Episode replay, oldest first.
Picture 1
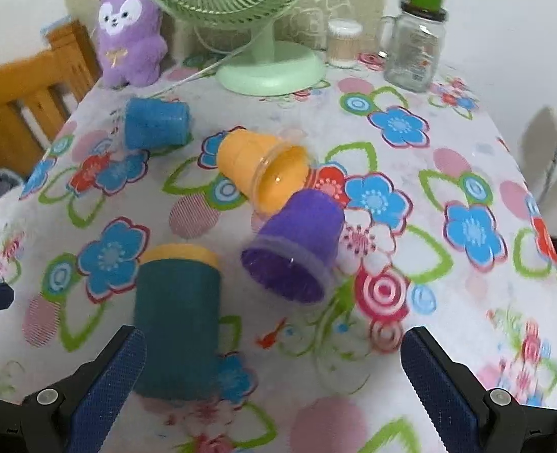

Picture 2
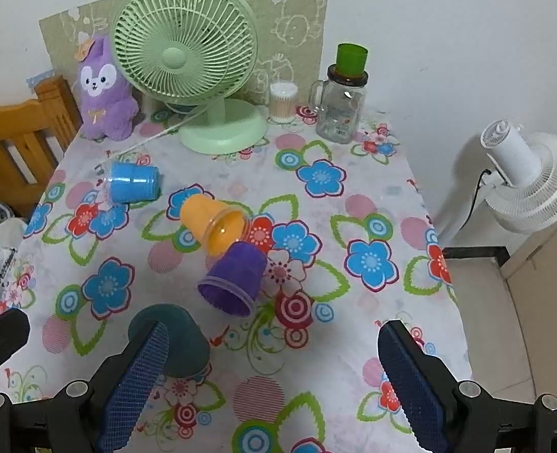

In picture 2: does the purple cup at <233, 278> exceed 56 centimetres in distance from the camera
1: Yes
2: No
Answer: 2
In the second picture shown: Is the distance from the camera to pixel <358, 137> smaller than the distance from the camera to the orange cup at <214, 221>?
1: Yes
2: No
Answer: 2
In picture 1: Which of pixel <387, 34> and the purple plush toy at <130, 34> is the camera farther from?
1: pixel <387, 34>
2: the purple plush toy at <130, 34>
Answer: 1
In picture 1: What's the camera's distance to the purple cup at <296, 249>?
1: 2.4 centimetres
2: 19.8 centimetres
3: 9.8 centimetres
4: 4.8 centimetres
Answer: 2
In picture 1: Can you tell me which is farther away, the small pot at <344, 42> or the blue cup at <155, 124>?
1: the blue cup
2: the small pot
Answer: 2
